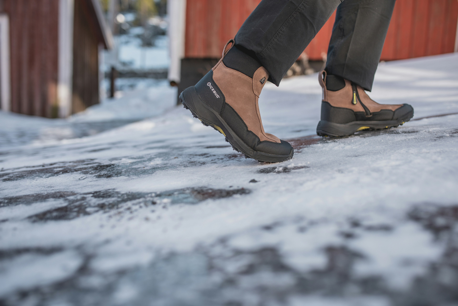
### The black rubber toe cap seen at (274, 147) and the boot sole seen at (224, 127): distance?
approximately 11.5 cm

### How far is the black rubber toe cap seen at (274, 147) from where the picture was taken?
approximately 79.5 cm

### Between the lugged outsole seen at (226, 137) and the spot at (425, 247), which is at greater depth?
the lugged outsole seen at (226, 137)

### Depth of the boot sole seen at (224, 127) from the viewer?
approximately 79.7 cm

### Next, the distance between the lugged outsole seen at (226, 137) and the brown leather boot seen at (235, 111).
approximately 6.2 cm

